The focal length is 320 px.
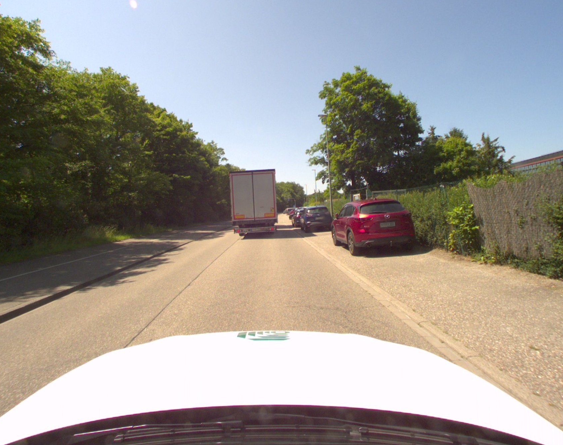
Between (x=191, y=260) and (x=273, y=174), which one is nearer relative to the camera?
(x=191, y=260)

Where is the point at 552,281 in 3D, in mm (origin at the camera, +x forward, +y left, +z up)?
(5534, -4284, -915)

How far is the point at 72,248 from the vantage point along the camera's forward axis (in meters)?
14.5

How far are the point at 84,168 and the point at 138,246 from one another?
1268cm

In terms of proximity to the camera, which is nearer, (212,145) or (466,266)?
(466,266)

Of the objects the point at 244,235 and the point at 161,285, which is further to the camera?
the point at 244,235

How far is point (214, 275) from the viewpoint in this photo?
25.8ft

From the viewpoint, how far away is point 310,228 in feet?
66.1

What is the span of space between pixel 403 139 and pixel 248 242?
23.4m

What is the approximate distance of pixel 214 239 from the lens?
19144mm

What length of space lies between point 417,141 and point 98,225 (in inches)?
1167

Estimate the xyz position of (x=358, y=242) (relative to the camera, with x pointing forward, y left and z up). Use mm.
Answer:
(9572, -2183, -559)

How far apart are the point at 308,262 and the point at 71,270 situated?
727cm

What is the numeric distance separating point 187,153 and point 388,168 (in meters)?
19.5

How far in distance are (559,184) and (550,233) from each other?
2.54 feet

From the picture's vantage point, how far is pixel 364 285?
21.3ft

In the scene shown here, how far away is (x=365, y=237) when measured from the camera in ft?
31.1

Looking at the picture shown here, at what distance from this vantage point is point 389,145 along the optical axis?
1214 inches

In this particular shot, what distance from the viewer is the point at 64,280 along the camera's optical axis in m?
8.05

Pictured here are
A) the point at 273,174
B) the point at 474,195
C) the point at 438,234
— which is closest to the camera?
the point at 474,195

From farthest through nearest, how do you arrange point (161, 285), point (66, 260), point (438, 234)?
point (66, 260), point (438, 234), point (161, 285)

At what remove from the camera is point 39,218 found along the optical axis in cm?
1718

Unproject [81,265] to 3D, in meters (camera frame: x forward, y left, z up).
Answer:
(10.39, 6.68, -1.41)
